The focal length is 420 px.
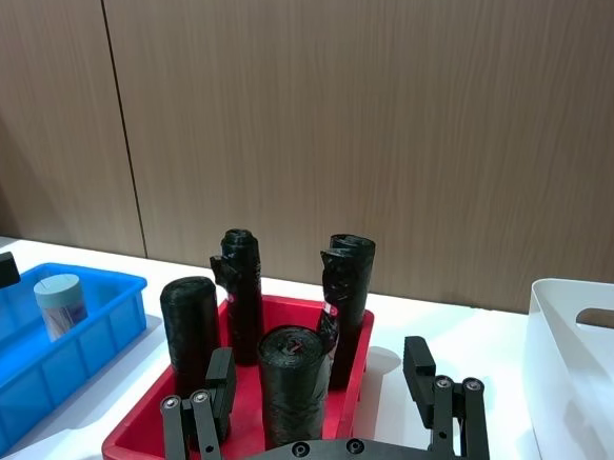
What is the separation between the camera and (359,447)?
106 millimetres

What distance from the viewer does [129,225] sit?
0.75 meters

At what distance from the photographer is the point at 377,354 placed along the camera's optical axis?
512 millimetres

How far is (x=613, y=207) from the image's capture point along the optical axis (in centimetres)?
49.7

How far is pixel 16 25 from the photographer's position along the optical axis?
2.189ft

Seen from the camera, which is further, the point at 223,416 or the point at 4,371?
the point at 4,371

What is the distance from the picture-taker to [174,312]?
32.8 centimetres

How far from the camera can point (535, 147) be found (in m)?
0.50

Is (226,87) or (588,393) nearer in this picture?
(588,393)

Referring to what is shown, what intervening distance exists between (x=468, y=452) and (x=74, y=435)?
1.371 ft

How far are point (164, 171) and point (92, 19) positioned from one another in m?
0.25

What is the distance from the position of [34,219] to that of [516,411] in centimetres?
88.0

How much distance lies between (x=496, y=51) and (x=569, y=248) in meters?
0.27

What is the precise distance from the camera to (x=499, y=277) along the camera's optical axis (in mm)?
575

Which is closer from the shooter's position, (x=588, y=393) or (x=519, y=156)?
(x=588, y=393)

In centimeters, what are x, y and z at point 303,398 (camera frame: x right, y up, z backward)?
(-0.2, -10.4, -25.7)

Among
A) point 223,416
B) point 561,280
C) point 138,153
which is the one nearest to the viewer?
point 223,416

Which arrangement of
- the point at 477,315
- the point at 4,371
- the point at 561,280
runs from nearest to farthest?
the point at 561,280 < the point at 4,371 < the point at 477,315

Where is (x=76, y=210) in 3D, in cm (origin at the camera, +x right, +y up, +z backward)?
(-43.4, 3.8, -77.8)

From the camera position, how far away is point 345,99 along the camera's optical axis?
0.55 metres

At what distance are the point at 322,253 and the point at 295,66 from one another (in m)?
0.28

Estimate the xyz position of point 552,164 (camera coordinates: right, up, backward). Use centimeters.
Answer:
(30.1, 8.0, -50.1)

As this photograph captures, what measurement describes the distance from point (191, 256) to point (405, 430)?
47.1cm
